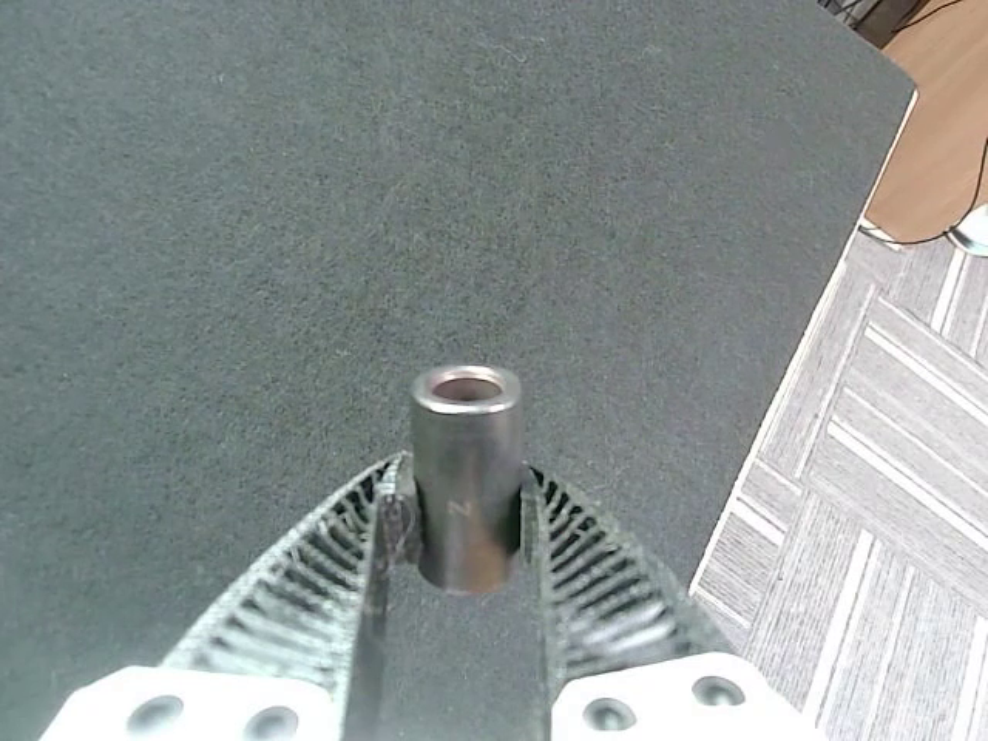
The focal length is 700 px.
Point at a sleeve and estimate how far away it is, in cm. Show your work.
Pixel: (465, 414)
Opposite edges: (416, 480), (522, 476)
Span in the image = sqrt((522 - 416)**2 + (480 - 476)**2) = 106 px
Physical span ~ 1.8 cm
Depth = focal length * physical span / span in the image = 700 * 1.8 / 106 = 11.9 cm
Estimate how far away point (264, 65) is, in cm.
25.3
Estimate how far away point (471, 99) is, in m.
0.278
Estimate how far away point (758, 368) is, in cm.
26.6
